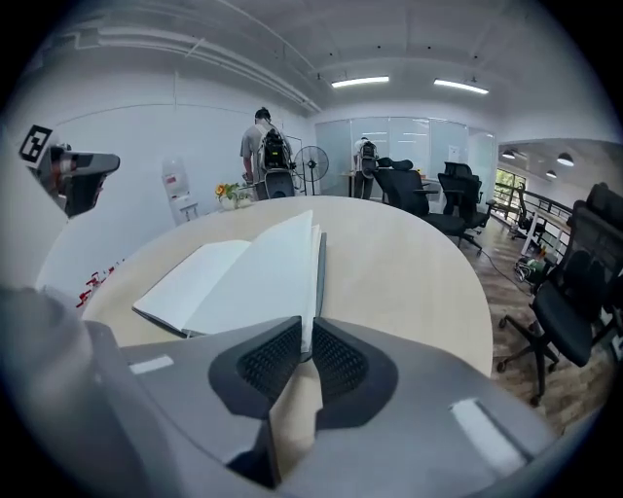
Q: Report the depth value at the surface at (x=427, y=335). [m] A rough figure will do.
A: Approximately 0.1 m.
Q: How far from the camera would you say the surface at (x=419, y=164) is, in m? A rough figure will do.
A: Maybe 3.1 m.
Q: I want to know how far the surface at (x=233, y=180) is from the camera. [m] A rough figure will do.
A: Roughly 2.1 m from the viewpoint.
